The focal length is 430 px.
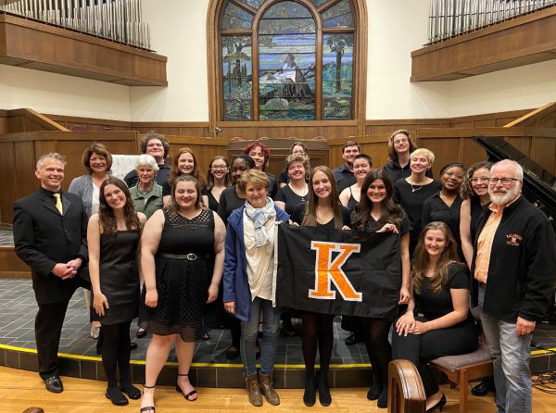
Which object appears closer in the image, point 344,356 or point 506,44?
point 344,356

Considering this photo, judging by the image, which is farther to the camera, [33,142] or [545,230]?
[33,142]

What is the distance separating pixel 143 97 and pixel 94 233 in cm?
773

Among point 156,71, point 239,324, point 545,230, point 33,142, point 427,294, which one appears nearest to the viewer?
point 545,230

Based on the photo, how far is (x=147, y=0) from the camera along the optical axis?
932 cm

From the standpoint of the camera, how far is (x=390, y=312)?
277 cm

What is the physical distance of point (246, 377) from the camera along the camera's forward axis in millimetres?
2953

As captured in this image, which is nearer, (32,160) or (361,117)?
(32,160)

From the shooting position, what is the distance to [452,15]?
8.42 metres

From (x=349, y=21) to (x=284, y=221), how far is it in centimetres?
803

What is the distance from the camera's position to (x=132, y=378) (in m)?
3.25

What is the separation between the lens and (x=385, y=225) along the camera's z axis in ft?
9.12

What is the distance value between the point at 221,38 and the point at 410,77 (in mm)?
4285

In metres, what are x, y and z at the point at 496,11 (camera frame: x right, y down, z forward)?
(3.94, -3.52, 7.70)

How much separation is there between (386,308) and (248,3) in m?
8.76

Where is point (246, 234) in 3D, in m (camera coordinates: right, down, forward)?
(-0.21, 0.18, 2.77)

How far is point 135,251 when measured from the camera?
9.35 feet

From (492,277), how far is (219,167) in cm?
213

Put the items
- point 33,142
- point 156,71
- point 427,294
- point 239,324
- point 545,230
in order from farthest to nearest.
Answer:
1. point 156,71
2. point 33,142
3. point 239,324
4. point 427,294
5. point 545,230

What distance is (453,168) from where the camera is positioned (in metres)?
3.06

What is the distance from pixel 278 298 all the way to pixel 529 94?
23.6ft

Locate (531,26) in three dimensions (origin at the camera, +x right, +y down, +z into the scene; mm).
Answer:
(4182, -2974, 7043)

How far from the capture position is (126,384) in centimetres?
298
